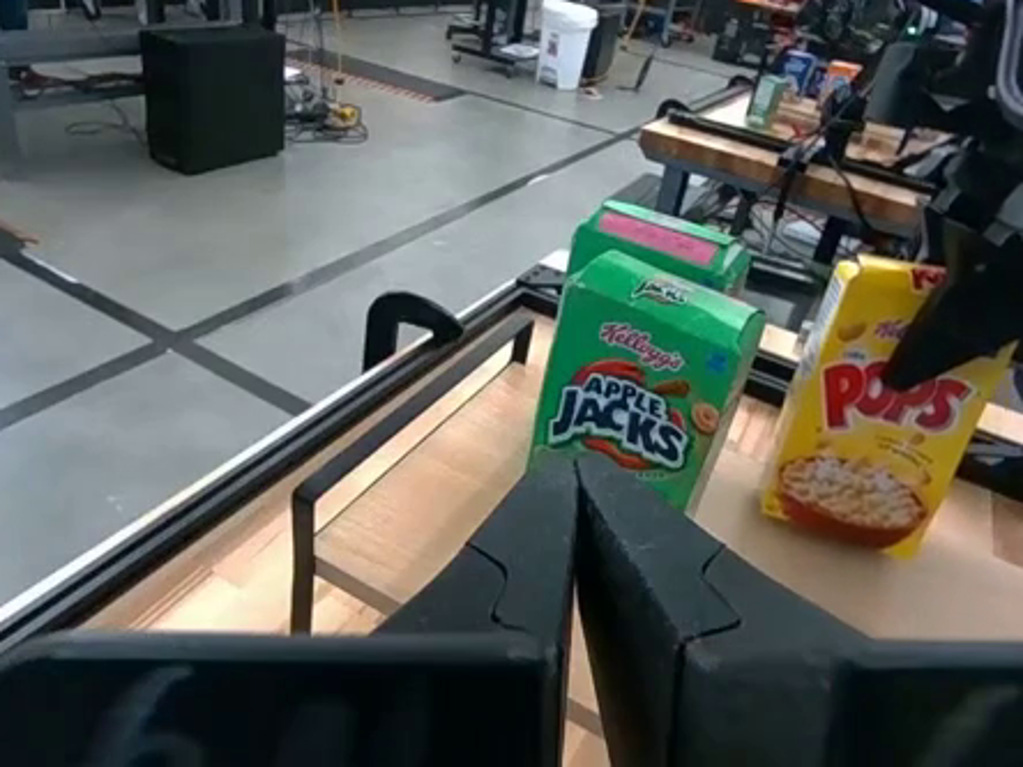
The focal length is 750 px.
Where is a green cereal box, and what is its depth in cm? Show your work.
Location: (657, 337)
Edge pixels: (553, 343), (731, 412)
Apparent size = √((731 − 553)² + (412 − 343)²) = 191 px
Physical size ≈ 7.6 cm
Distance from the camera = focal length × physical size / apparent size = 750 × 7.6 / 191 = 29.8 cm
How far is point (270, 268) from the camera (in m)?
2.875
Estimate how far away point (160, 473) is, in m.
1.822
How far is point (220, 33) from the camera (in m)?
3.513
